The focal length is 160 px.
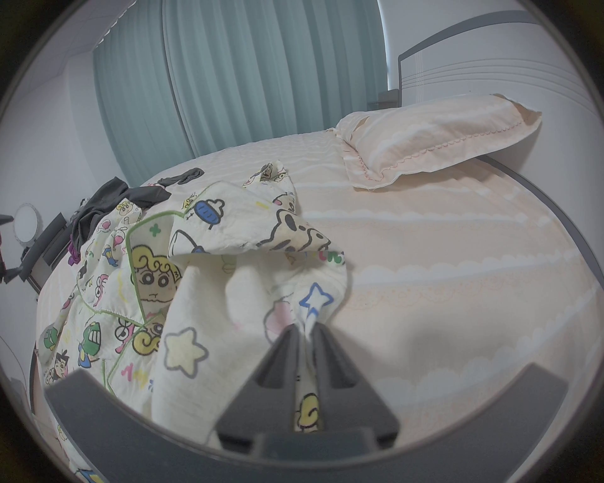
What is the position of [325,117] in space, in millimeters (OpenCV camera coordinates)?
(186, -969, 1079)

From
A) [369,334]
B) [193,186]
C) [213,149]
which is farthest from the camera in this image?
[213,149]

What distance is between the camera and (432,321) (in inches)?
3.06

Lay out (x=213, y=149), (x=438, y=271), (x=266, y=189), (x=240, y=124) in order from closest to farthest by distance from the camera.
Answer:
1. (x=438, y=271)
2. (x=266, y=189)
3. (x=240, y=124)
4. (x=213, y=149)

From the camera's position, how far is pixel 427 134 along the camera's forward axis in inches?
7.21

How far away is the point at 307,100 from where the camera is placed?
3.229 feet

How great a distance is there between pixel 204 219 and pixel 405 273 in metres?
0.142

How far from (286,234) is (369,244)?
0.080m

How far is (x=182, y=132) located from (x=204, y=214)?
1.865 m

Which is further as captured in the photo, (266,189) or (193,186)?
(193,186)

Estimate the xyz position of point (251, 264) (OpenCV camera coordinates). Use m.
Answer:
(-0.033, 0.015, 0.102)

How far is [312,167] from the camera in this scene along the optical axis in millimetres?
290

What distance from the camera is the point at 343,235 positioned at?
0.148 metres

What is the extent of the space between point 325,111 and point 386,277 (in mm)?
1396

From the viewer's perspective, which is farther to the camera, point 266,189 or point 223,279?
point 266,189

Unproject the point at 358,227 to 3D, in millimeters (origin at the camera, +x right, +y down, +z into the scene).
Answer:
(55, -13, 153)

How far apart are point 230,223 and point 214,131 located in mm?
1637

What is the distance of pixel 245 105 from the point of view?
3.377ft

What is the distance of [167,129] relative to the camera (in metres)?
1.143

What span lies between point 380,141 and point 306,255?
23.3 centimetres

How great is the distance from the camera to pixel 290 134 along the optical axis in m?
1.172

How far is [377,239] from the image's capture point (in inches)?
5.49

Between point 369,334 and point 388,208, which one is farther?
point 388,208
